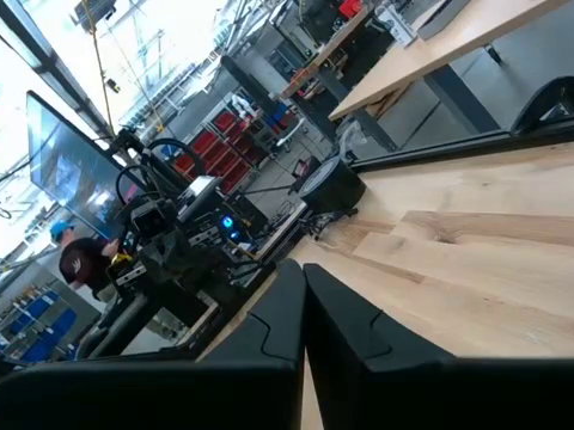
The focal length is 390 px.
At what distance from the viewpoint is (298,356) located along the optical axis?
0.197 ft

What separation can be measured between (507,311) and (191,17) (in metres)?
4.716

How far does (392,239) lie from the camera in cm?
50.8

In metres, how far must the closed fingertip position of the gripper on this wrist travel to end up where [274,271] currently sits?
0.696

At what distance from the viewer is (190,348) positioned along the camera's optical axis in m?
0.730

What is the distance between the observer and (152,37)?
13.729 feet

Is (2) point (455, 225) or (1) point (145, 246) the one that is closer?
(2) point (455, 225)

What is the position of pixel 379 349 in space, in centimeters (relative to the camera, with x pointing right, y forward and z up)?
(1.5, 6.2, -2.1)

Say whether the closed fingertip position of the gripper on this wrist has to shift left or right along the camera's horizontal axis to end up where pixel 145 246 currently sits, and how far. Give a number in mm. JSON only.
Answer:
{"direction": "left", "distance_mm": 227}

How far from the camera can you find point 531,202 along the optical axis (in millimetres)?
369

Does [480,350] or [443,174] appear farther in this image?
[443,174]

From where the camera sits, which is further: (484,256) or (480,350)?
(484,256)

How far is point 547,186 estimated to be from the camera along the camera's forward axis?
0.369m

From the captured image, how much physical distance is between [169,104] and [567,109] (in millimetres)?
4348

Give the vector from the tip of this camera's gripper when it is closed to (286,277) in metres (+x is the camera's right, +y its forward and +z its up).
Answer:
(-0.006, -0.015, 0.004)

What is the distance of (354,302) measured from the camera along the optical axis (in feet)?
0.262

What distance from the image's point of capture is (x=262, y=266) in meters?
0.802

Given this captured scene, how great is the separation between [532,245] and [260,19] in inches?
181.49

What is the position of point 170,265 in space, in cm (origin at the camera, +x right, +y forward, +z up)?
(-17.2, 56.7, -7.5)

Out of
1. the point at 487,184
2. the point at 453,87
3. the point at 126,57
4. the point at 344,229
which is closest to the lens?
the point at 487,184

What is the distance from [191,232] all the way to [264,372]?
0.626 metres

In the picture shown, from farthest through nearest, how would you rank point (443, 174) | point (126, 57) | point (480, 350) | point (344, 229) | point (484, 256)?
point (126, 57)
point (344, 229)
point (443, 174)
point (484, 256)
point (480, 350)

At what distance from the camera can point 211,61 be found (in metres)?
4.338

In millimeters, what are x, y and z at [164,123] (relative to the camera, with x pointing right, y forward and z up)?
(-1376, 4310, 1023)

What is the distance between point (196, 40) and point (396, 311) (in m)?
4.541

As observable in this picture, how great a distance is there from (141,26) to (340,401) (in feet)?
15.918

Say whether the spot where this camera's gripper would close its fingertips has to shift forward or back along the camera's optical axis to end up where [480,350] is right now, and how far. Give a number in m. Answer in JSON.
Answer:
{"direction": "forward", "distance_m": 0.183}
